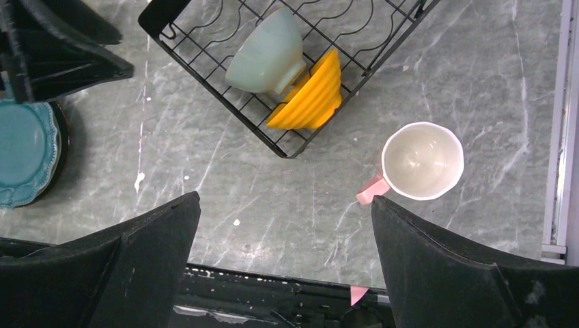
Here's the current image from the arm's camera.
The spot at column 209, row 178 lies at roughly forty-six centimetres from the camera.
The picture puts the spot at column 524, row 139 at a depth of forty centimetres.
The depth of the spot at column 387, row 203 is thirteen centimetres.
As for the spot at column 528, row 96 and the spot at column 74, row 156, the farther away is the spot at column 74, row 156.
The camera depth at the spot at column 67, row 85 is twenty-three centimetres.
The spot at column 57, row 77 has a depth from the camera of twenty-two centimetres.
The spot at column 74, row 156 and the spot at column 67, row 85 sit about thirty-three centimetres from each other.
